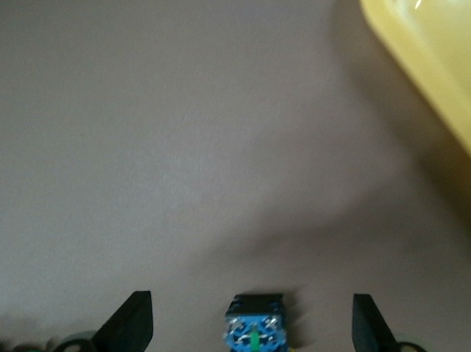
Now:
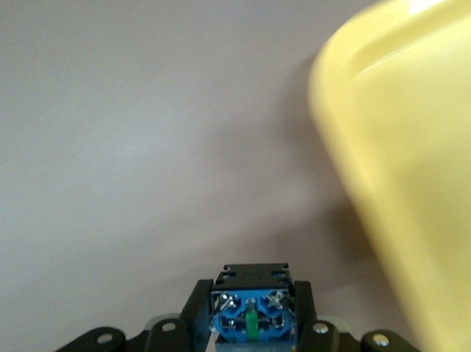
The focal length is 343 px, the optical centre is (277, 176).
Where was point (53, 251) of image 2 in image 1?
[139, 234]
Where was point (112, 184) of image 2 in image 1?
[180, 161]
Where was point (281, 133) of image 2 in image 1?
[328, 78]
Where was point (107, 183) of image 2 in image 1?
[176, 160]
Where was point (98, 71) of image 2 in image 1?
[151, 60]
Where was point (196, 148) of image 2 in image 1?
[251, 110]
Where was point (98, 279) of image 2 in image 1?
[182, 253]
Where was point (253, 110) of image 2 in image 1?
[297, 63]
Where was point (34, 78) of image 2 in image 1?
[99, 79]
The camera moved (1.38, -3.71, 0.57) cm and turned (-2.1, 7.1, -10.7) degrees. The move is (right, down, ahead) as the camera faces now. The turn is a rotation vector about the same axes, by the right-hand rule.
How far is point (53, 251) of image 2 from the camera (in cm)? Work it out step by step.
Same point in image 1: (139, 234)
Lens distortion: small
Without the rotation = (139, 234) rotated by (2.1, -7.1, 10.7) degrees = (80, 192)
Shift in y = 192 - 251 = -59 px
Pixels from centre = 192 - 176 = 16 px
Depth = (focal length × move down - pixels from centre × move ahead) / shift = (343 × (-3.71) - 16 × 0.57) / (-59) = (-1272.53 - 9.12) / (-59) = -1281.65 / (-59) = 21.7 cm
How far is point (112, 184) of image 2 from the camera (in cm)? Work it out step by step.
Same point in image 1: (180, 161)
Lens distortion: small
Without the rotation = (180, 161) rotated by (2.1, -7.1, 10.7) degrees = (138, 125)
Shift in y = 125 - 184 = -59 px
Pixels from centre = 125 - 176 = -51 px
Depth = (focal length × move down - pixels from centre × move ahead) / shift = (343 × (-3.71) - (-51) × 0.57) / (-59) = (-1272.53 - (-29.07)) / (-59) = -1243.46 / (-59) = 21.1 cm
